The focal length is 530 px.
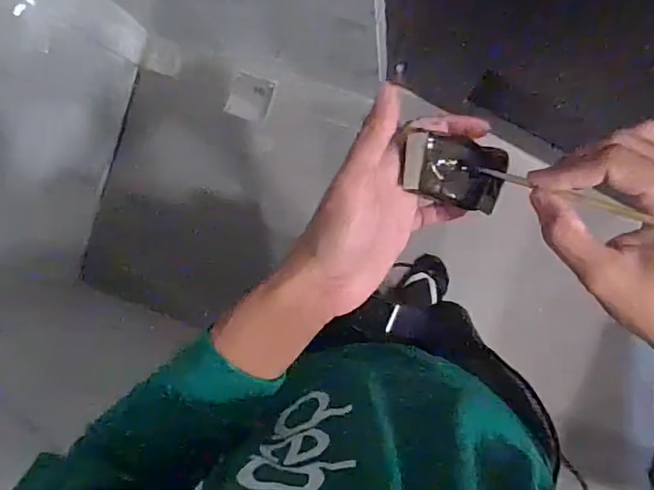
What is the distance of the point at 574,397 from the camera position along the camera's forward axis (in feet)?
4.261

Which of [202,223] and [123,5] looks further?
[202,223]

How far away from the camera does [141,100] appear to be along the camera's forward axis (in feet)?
5.055

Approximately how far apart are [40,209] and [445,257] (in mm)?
1080

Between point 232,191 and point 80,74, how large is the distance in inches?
20.67

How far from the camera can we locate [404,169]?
0.346m

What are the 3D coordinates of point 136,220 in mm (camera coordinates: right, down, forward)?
(-582, -75, 1614)

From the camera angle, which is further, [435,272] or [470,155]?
[435,272]

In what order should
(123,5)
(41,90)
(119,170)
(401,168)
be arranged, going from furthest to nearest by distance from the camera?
(119,170) > (123,5) > (41,90) > (401,168)

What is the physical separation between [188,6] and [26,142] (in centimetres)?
56.7

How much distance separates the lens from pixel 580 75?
3.560 ft

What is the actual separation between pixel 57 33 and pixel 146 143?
398mm

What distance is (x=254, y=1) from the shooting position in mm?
1451

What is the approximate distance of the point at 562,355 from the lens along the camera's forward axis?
1.306 meters

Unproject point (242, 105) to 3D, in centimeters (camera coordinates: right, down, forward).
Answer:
(-25.1, -41.8, 157.5)

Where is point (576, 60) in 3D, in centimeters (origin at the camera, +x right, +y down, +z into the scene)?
(51.5, -38.0, 108.1)

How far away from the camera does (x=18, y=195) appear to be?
128.4 centimetres

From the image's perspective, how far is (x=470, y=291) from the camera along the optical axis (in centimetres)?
143.7

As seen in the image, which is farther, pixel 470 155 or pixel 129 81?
pixel 129 81

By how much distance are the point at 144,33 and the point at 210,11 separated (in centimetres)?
20.3

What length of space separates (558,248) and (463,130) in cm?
10.6

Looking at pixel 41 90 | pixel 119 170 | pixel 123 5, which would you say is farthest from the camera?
pixel 119 170

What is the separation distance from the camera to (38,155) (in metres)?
1.317
